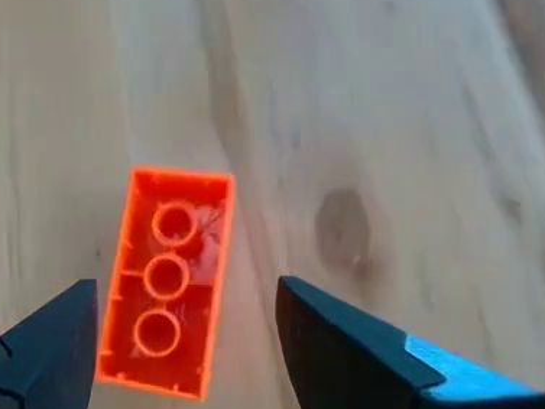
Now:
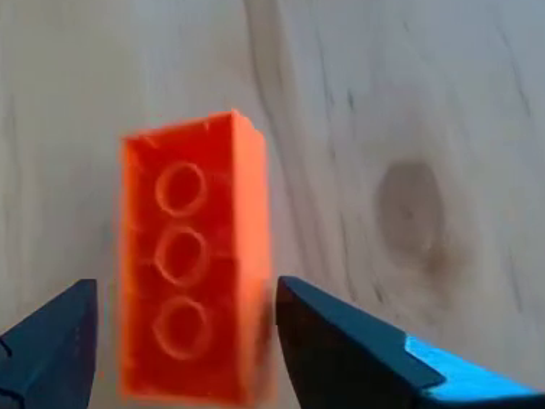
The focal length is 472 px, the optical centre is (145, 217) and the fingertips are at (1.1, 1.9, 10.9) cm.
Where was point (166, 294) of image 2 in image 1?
[149, 305]
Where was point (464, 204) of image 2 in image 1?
[386, 224]
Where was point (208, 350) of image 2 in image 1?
[176, 350]
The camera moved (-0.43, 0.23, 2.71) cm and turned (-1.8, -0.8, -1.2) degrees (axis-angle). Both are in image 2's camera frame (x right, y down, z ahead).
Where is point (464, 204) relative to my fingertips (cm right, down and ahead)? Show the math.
Same point in image 1: (386, 224)
Lens distortion: small
With the camera's turn undone = (386, 224) rotated by (1.8, 0.8, 1.2) degrees = (394, 214)
Parallax in x = 394 - 464 = -70 px
Pixels from centre = 394 - 145 = 249 px
Depth = (focal length * move right - pixels from centre * move ahead) / parallax = (472 * (-0.43) - 249 * 2.71) / (-70) = (-202.96 - 674.79) / (-70) = -877.75 / (-70) = 12.5 cm
Right of the camera = (x - centre x) * depth / focal length = (464 - 145) * 12.5 / 472 = 8.4 cm
Down from the camera = (y - centre y) * depth / focal length = (204 - 217) * 12.5 / 472 = -0.3 cm
From the fingertips = (right, down, depth) - fingertips = (8.4, -0.3, 12.5) - (1.1, 1.9, 10.9) = (7.3, -2.2, 1.6) cm
Between the fingers? no
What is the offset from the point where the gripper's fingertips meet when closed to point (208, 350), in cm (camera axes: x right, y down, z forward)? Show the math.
Same point in image 1: (176, 350)
Lens distortion: small
With the camera's turn undone = (176, 350) rotated by (1.8, 0.8, 1.2) degrees = (180, 335)
Parallax in x = 180 - 208 = -28 px
Pixels from centre = 180 - 145 = 35 px
Depth = (focal length * move right - pixels from centre * move ahead) / parallax = (472 * (-0.43) - 35 * 2.71) / (-28) = (-202.96 - 94.85) / (-28) = -297.81 / (-28) = 10.6 cm
Right of the camera = (x - centre x) * depth / focal length = (208 - 145) * 10.6 / 472 = 1.4 cm
Down from the camera = (y - centre y) * depth / focal length = (350 - 217) * 10.6 / 472 = 3.0 cm
From the fingertips = (right, down, depth) - fingertips = (1.4, 3.0, 10.6) - (1.1, 1.9, 10.9) = (0.3, 1.1, -0.3) cm
Between the fingers? yes
